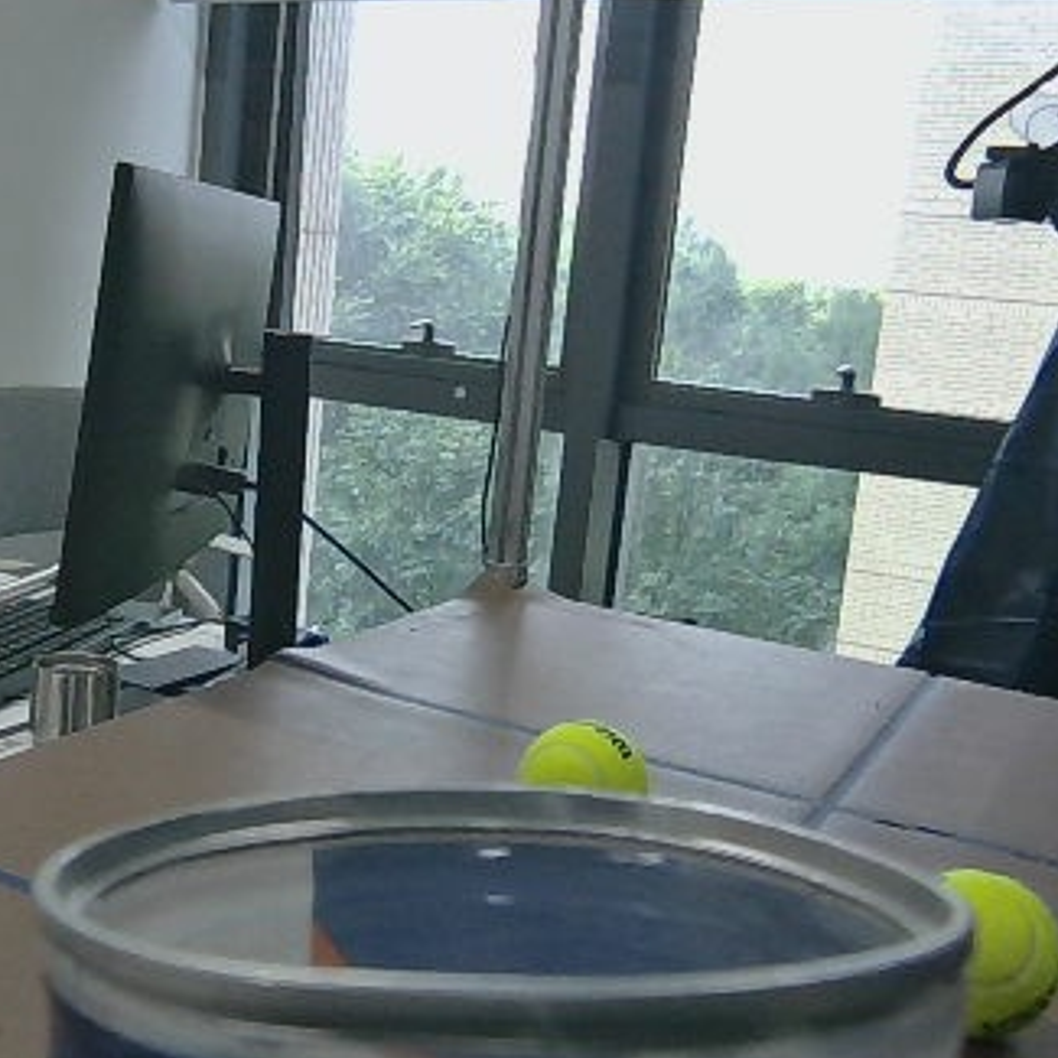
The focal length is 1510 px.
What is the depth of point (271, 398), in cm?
122.5
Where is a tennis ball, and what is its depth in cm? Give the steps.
Location: (1017, 958)
Opposite edges: (999, 873), (1022, 1027)
Apparent size = √((1022 − 999)² + (1027 − 873)²) = 156 px
Real size ≈ 6.1 cm
Distance = focal length × real size / apparent size = 1510 × 6.1 / 156 = 59.0 cm
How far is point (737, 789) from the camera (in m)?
0.92
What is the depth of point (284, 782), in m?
0.86
